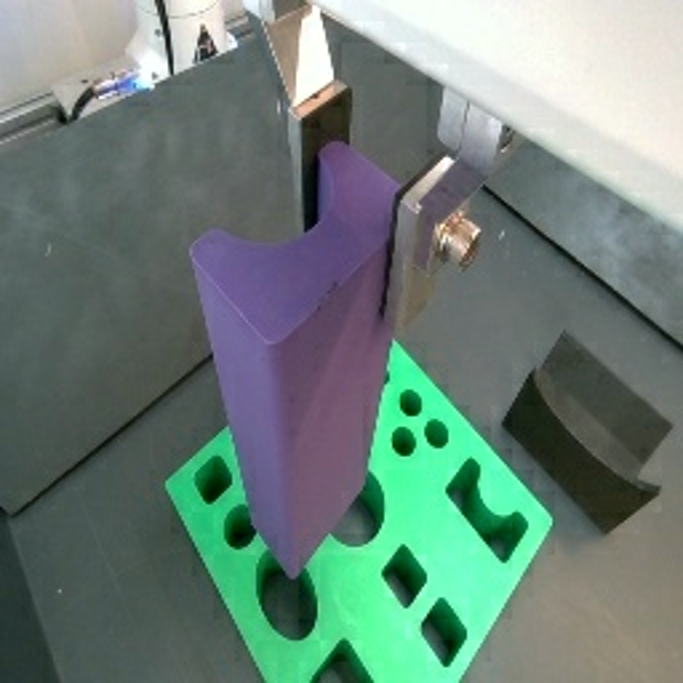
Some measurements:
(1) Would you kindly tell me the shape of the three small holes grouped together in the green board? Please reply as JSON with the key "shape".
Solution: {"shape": "round"}
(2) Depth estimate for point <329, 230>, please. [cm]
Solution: About 13.6cm.
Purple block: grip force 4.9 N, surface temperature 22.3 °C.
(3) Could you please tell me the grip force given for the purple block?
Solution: The grip force given for the purple block is 4.9 N.
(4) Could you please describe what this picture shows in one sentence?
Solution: A metal gripper holds a long purple block with a curved notch above a green board with holes of various shapes, while a dark block with a curved side lies on the grey surface nearby.
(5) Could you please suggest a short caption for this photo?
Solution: Gripper holding a purple block
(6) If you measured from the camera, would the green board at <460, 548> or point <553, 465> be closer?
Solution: The green board at <460, 548>.
